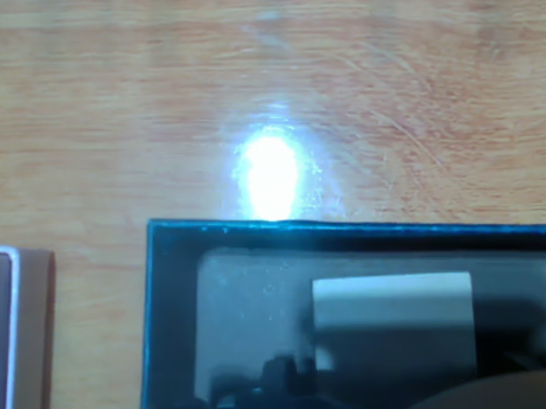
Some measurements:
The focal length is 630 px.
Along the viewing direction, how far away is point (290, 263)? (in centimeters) approx. 24.9 centimeters
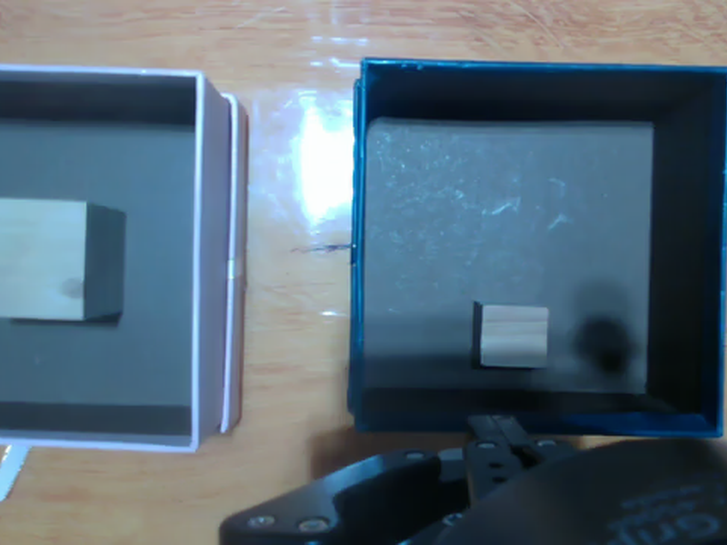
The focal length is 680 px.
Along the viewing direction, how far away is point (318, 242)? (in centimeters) approx. 33.8 centimeters
